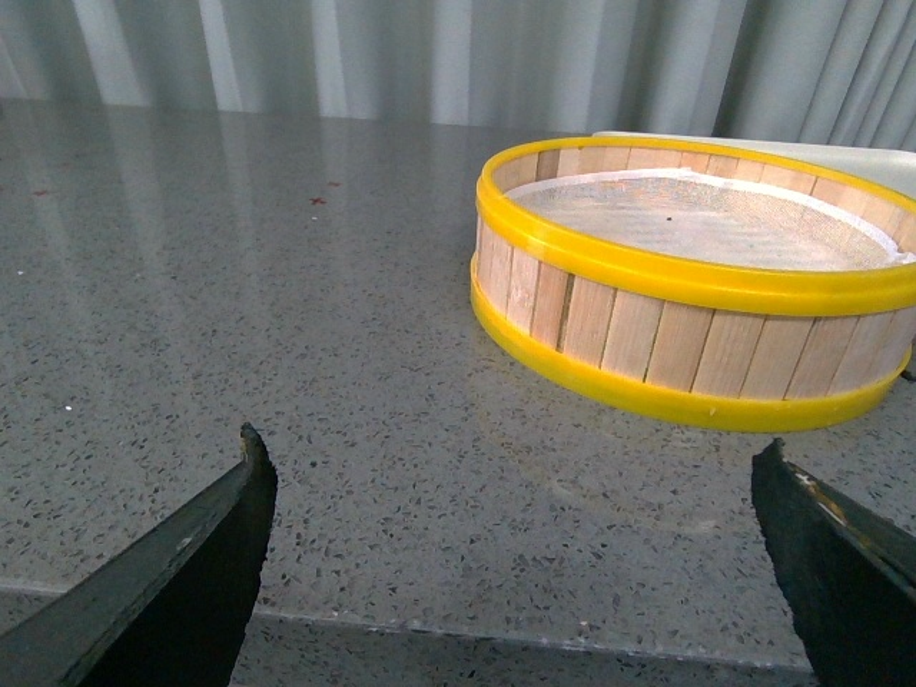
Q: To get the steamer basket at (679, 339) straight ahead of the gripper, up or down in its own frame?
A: Go down.
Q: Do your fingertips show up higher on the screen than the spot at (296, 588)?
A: Yes.
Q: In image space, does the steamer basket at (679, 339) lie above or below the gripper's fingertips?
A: The steamer basket at (679, 339) appears above the gripper's fingertips in the image.
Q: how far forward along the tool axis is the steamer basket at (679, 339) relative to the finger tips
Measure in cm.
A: The steamer basket at (679, 339): 10.6cm.
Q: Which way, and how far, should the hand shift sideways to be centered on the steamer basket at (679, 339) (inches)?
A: 2.9in right or so.
